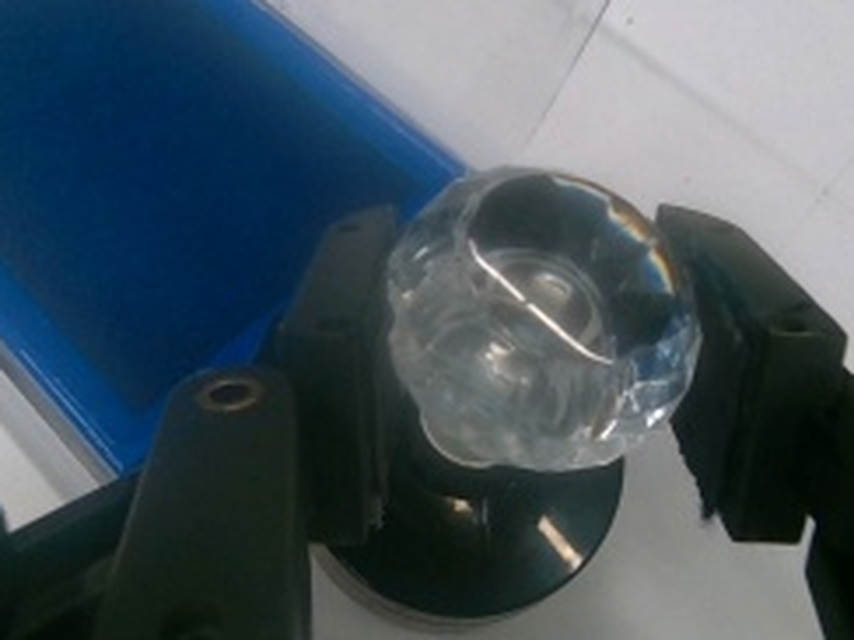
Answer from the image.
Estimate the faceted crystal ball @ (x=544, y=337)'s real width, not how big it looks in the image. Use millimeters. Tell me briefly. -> The width across the faceted crystal ball @ (x=544, y=337) works out to 35 millimeters.
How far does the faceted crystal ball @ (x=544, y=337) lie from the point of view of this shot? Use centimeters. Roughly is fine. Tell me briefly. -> The faceted crystal ball @ (x=544, y=337) sits 8 centimeters from the camera.
